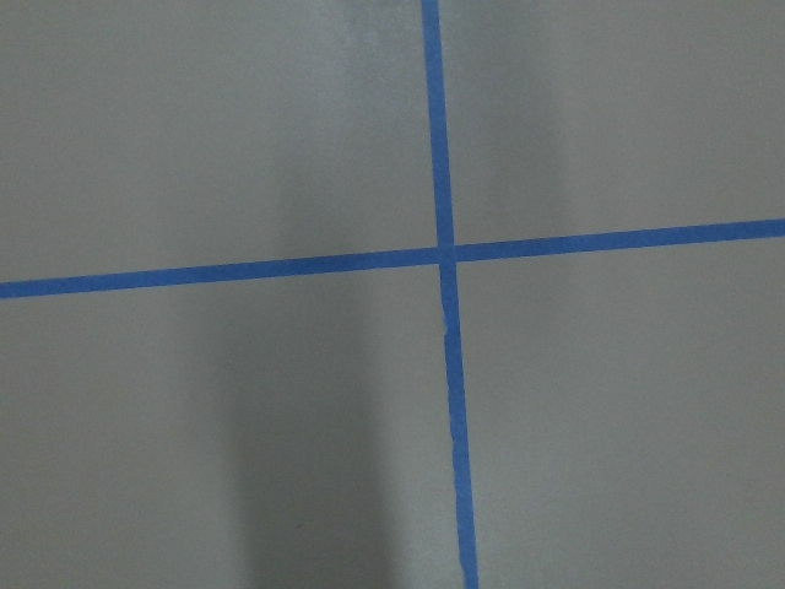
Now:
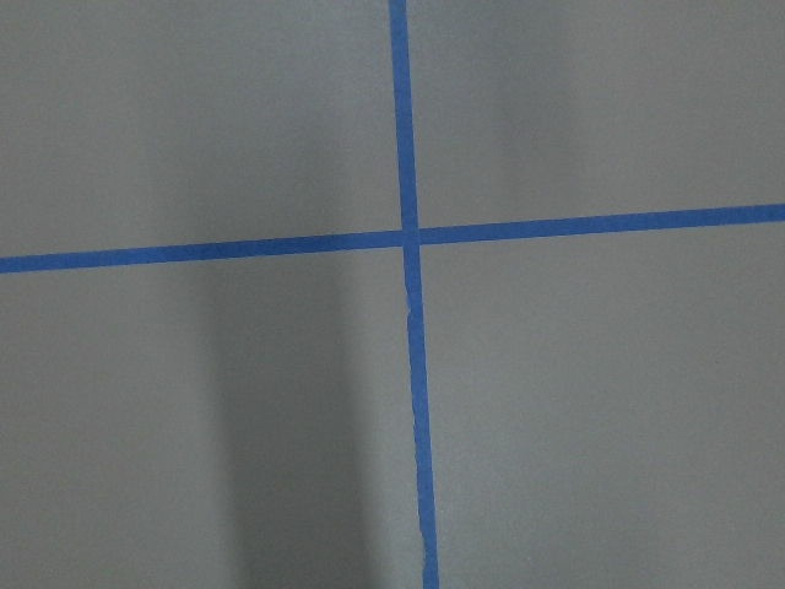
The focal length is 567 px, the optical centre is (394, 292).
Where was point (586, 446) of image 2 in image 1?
[634, 470]
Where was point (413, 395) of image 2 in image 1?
[452, 418]
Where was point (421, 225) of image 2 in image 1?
[457, 242]
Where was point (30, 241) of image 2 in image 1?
[56, 262]
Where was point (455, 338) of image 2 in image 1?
[494, 357]
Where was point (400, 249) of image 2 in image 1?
[436, 267]
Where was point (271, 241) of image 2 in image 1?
[304, 259]
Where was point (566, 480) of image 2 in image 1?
[613, 507]
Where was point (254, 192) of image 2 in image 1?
[287, 210]
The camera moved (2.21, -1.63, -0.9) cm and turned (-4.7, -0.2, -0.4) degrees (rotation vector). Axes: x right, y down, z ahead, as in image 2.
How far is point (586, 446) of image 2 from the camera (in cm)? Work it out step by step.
Same point in image 1: (634, 470)
Lens distortion: small
Without the rotation = (634, 470) rotated by (4.7, 0.2, 0.4) degrees = (630, 422)
Disparity in x = 630 - 586 = 44 px
Pixels from centre = 630 - 394 = 236 px
Depth = (focal length * move right - pixels from centre * move ahead) / disparity = (567 * 2.21 - 236 * (-0.9)) / 44 = (1253.07 - (-212.4)) / 44 = 1465.47 / 44 = 33.3 cm
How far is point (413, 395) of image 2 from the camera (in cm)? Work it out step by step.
Same point in image 1: (452, 418)
Lens distortion: small
Without the rotation = (452, 418) rotated by (4.7, 0.2, 0.4) degrees = (452, 370)
Disparity in x = 452 - 413 = 39 px
Pixels from centre = 452 - 394 = 58 px
Depth = (focal length * move right - pixels from centre * move ahead) / disparity = (567 * 2.21 - 58 * (-0.9)) / 39 = (1253.07 - (-52.2)) / 39 = 1305.27 / 39 = 33.5 cm
